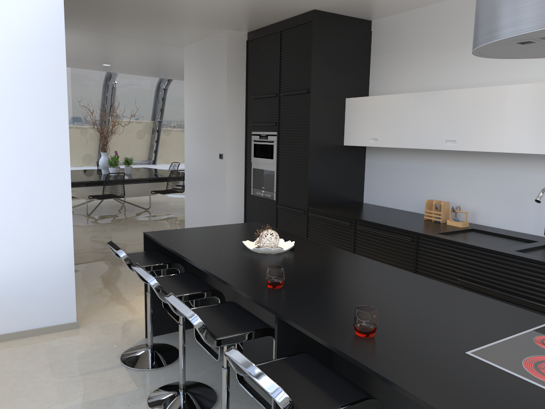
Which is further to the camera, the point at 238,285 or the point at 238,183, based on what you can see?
the point at 238,183

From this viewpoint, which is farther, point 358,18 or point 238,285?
point 358,18

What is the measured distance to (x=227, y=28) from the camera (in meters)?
5.81

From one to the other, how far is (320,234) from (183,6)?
2.74 m

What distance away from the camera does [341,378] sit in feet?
5.65

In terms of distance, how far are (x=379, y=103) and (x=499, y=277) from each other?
7.23 feet

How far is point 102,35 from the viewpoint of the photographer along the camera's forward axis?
6.43 metres

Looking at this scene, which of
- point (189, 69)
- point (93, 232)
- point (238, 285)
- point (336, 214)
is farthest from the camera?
point (93, 232)

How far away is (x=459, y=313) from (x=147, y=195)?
8.42 m

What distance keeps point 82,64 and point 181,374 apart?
8.01 m

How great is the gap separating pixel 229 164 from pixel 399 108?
2413 mm

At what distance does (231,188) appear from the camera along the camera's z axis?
6.19 metres

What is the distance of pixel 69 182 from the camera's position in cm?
373

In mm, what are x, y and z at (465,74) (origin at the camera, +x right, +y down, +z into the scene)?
(1766, -1183, 4309)

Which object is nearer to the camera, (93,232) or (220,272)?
(220,272)

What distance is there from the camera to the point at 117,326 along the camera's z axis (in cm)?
395

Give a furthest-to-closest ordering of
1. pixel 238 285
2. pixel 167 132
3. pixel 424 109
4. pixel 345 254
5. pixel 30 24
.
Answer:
pixel 167 132 → pixel 424 109 → pixel 30 24 → pixel 345 254 → pixel 238 285

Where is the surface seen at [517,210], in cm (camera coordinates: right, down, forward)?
(206, 5, 397)

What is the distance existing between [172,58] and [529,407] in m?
8.00

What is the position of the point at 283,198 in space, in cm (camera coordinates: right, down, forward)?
(13, -7, 551)

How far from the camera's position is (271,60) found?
557cm

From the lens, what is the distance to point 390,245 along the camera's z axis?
4130 millimetres

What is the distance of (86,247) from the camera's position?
6.63 m
